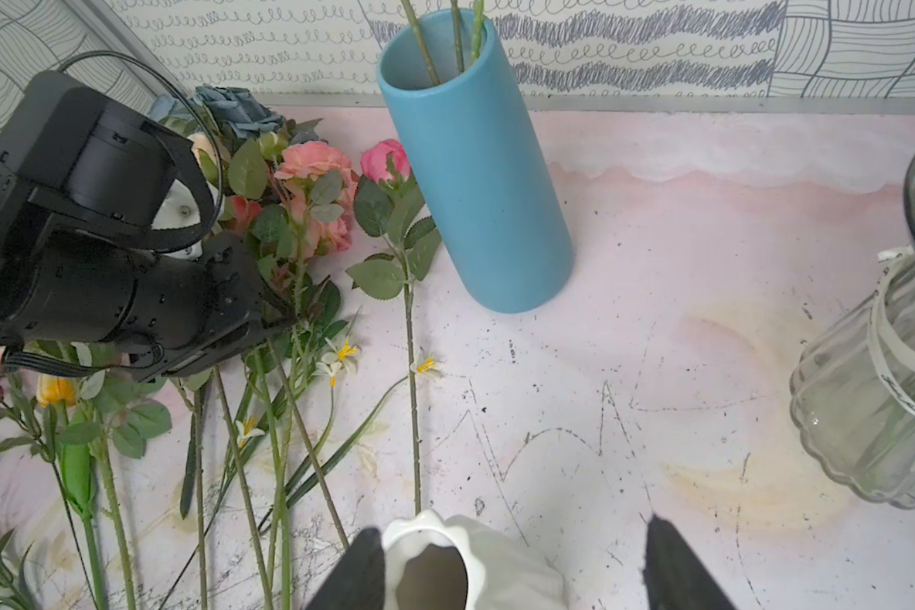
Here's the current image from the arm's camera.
Does a band rising from the image's bottom edge touch the small white vase at (476, 605) before it touches the pink rosebud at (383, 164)?
a) no
b) yes
=> b
Measuring distance in pixels from the image's bottom edge, which of the small white vase at (476, 605) or the blue vase at (465, 132) is farther?
a) the blue vase
b) the small white vase
=> a
Rebuilding this photo as paper cutout layers, should the small white vase at (476, 605) be placed behind the pink rosebud?
a) no
b) yes
=> a
